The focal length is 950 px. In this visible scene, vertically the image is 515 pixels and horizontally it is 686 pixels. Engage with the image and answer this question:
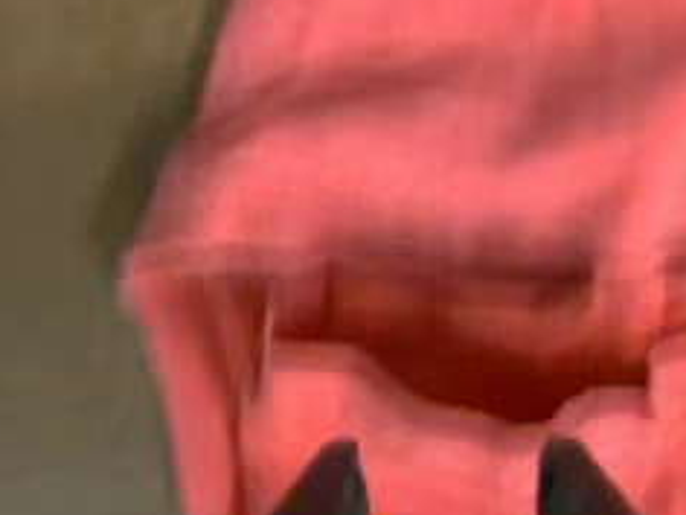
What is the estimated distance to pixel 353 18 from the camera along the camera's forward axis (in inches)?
7.78

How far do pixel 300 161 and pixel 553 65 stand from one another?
0.188ft

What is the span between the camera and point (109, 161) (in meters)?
0.204

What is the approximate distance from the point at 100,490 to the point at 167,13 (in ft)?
0.330

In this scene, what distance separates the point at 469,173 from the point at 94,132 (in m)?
0.079

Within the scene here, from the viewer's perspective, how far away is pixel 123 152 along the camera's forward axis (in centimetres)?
20.3

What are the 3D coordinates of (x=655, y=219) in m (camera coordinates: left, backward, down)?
(-0.067, -0.197, -0.008)

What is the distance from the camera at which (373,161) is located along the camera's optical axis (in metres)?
0.195

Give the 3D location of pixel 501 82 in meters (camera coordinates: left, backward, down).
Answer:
(-0.034, -0.196, -0.037)

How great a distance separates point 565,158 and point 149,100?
3.47 inches

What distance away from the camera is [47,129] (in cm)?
20.3

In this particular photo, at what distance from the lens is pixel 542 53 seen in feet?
0.644

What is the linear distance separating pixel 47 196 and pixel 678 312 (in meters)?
0.136

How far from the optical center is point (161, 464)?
0.687 ft

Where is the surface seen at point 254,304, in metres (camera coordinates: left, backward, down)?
(0.018, -0.203, 0.009)

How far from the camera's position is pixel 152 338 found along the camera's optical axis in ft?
0.673

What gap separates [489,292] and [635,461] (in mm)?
48

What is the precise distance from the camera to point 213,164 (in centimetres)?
19.7
